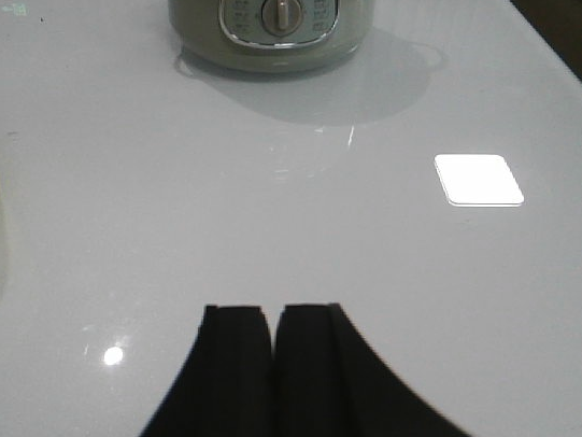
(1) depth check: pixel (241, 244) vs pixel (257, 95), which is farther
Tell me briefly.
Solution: Between pixel (241, 244) and pixel (257, 95), the greater distance from the camera belongs to pixel (257, 95).
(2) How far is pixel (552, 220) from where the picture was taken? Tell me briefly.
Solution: From the lens, pixel (552, 220) is about 45.3 cm away.
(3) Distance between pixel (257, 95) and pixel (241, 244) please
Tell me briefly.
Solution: Pixel (257, 95) and pixel (241, 244) sit about 22.6 cm from each other.
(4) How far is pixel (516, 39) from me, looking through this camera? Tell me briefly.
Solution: The range from the camera to pixel (516, 39) is 70.0 cm.
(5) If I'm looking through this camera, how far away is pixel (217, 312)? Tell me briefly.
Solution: Along the camera's viewing axis, pixel (217, 312) is 11.3 cm out.
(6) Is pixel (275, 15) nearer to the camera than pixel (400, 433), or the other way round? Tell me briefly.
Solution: Out of pixel (400, 433) and pixel (275, 15), closest to the camera is pixel (400, 433).
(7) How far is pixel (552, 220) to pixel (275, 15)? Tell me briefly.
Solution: The vector from pixel (552, 220) to pixel (275, 15) has a length of 31.5 cm.
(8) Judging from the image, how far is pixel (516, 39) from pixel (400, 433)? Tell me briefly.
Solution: The vector from pixel (516, 39) to pixel (400, 433) has a length of 73.1 cm.
